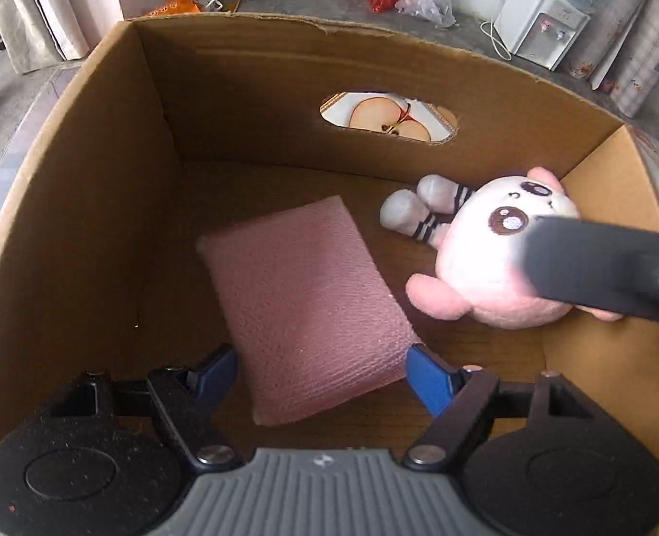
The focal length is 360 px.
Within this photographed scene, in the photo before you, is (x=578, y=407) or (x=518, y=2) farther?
(x=518, y=2)

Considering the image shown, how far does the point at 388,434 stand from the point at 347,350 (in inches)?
2.73

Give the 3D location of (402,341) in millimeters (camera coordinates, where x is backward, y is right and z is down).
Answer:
(-142, 30, 30)

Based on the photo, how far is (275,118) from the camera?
0.193 metres

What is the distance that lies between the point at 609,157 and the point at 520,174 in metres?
0.066

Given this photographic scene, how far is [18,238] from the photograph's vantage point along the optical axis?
8.3 cm

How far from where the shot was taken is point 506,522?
4.2cm

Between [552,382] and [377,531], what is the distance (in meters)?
0.064

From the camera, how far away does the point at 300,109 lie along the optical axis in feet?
0.611

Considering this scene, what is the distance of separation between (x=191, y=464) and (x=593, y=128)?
24.4cm

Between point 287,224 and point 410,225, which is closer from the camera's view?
point 287,224

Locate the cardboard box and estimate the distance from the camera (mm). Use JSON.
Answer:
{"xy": [78, 169], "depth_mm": 113}

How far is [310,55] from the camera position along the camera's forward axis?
153 mm

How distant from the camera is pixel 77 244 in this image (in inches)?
4.72

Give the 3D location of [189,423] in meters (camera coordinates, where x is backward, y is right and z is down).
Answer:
(-0.069, -0.030, 0.034)

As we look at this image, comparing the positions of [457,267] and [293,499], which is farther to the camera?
[457,267]

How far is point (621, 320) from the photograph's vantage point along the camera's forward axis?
0.471ft

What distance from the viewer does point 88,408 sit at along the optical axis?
7.4cm
